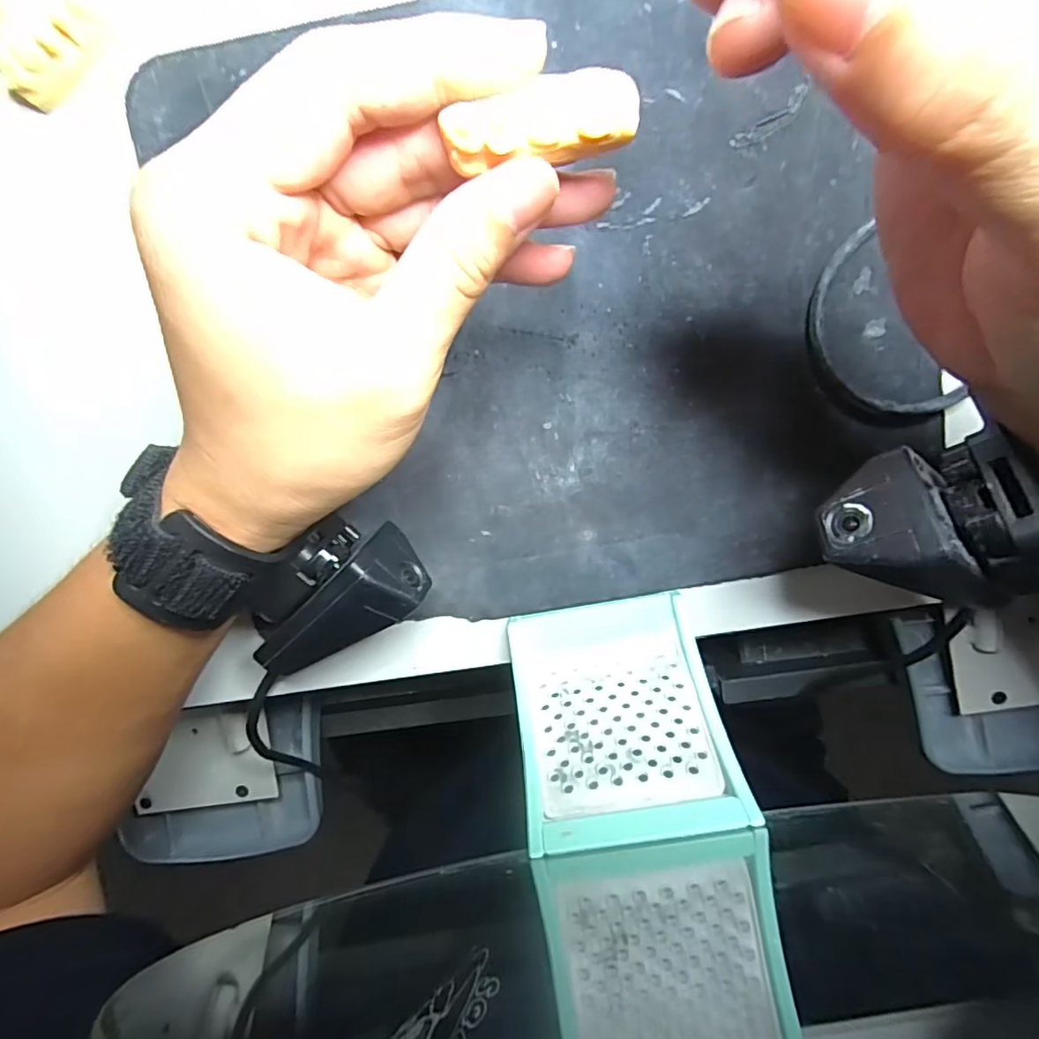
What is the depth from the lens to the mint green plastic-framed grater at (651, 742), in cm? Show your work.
Edge pixels: (610, 602), (646, 843)
True span across the view: about 9.4 cm
Span in pixels = sqrt((646 - 610)^2 + (843 - 602)^2) = 244 px
Focal length: about 540 px
Depth = focal length * true span / span in pixels = 540 * 9.4 / 244 = 20.8 cm
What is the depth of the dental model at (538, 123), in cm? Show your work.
Edge pixels: (448, 158), (639, 93)
True span across the view: about 4.3 cm
Span in pixels = sqrt((639 - 448)^2 + (158 - 93)^2) = 202 px
Depth = focal length * true span / span in pixels = 540 * 4.3 / 202 = 11.5 cm
